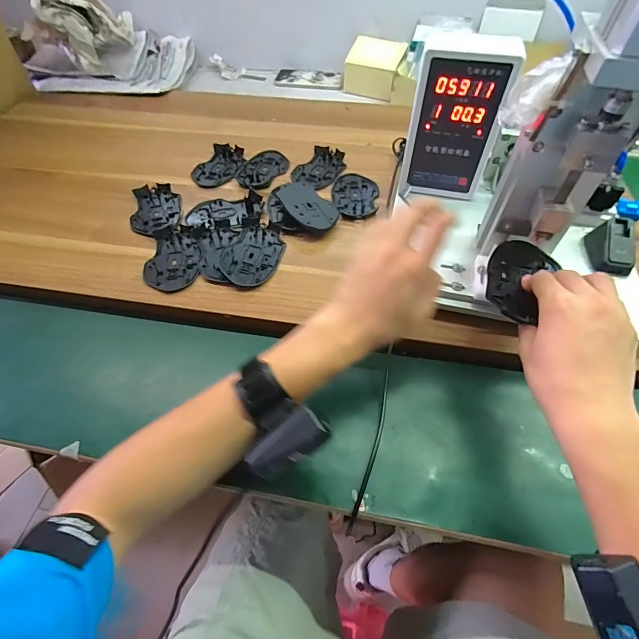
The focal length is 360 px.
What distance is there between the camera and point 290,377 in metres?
0.307

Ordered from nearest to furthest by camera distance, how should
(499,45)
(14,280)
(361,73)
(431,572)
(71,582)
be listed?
(71,582)
(499,45)
(14,280)
(431,572)
(361,73)

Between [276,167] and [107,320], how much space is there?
1.218ft

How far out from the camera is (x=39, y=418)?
0.388 m

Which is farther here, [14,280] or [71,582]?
[14,280]

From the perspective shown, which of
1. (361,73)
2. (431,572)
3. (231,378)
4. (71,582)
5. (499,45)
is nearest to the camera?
(71,582)

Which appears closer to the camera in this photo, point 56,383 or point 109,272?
point 56,383

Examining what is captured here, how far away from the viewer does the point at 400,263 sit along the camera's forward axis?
0.306 m

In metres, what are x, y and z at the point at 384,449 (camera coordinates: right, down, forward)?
(0.067, 0.134, 0.366)

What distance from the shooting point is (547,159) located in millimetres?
319

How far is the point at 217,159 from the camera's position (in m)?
0.632

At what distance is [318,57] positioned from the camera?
3.416 ft

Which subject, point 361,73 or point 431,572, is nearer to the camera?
point 431,572

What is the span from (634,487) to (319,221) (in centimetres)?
41.8

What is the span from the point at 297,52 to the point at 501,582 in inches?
50.89

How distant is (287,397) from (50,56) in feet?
3.598

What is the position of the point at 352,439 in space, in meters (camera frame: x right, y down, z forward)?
(0.036, 0.129, 0.381)

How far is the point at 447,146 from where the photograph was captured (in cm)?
46.6

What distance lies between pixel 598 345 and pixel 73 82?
1109mm

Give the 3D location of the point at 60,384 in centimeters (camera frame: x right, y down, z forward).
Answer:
(-29.5, 7.4, 40.6)

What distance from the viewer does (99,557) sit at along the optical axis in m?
0.242

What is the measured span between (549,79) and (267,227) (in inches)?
13.80

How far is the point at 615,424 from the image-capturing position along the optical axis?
0.822 ft
